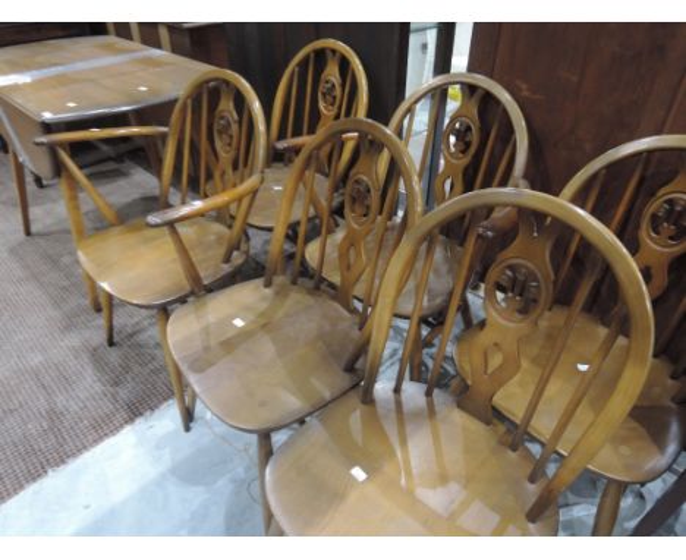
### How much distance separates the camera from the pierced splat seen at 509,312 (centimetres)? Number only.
108

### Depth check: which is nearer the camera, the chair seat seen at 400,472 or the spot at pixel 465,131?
chair seat seen at 400,472

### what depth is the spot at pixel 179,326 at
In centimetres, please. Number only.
140

